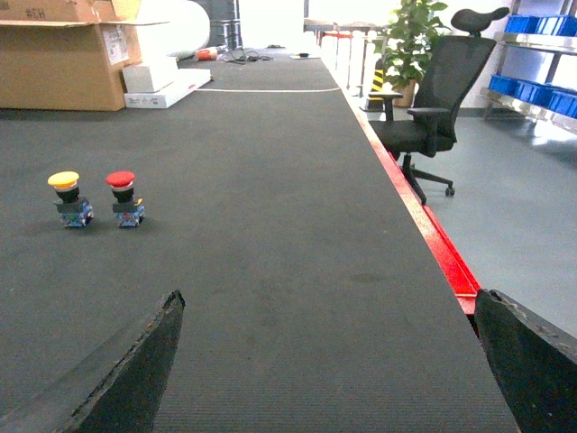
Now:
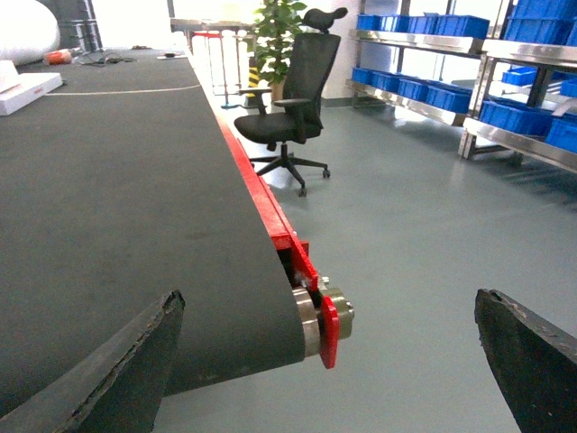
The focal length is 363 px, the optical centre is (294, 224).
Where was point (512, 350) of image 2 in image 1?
on the gripper
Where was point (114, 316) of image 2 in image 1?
[280, 375]
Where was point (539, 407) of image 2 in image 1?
on the gripper
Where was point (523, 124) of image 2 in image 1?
out of view
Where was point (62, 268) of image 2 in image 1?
[221, 294]
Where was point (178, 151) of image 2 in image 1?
[325, 162]
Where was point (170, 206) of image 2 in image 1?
[327, 231]
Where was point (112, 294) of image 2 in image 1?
[275, 342]
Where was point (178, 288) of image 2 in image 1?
[350, 350]
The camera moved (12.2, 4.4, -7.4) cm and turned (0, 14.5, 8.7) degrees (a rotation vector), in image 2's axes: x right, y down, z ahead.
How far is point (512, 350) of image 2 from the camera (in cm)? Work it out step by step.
Match in image 1: it moves with the camera, so can't triangulate
Estimated depth ≈ 8.4 cm
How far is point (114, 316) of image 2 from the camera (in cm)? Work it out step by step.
Match in image 1: (280, 375)
Lens distortion: small
Corrected for the turn = (280, 375) rotated by (0, -14.5, -8.7) degrees = (210, 388)
Parallax in x = 210 − 114 = 96 px
Pixels from centre = 210 − 294 = -84 px
Depth = (focal length × move right − pixels from centre × move ahead) ÷ parallax = (363 × 12.2 − (-84) × (-7.4)) ÷ 96 = (4428.6 − 621.6) ÷ 96 = 3807 ÷ 96 = 39.7 cm
